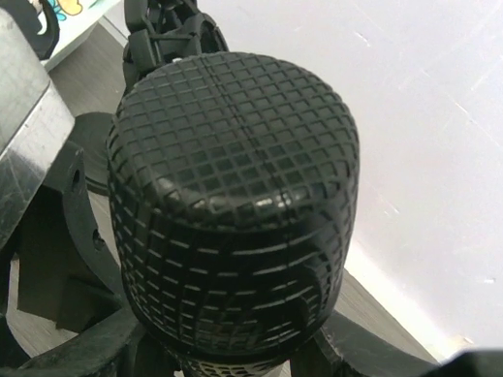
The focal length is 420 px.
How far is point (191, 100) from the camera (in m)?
0.079
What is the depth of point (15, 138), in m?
0.074
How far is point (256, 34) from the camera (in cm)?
52.0
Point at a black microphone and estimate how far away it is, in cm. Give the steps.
Location: (233, 142)
Endpoints: (112, 219), (353, 219)
Apparent span = 353 - 112 = 241 px
Real span: about 4.3 cm
Depth = focal length * real span / apparent span = 420 * 4.3 / 241 = 7.5 cm
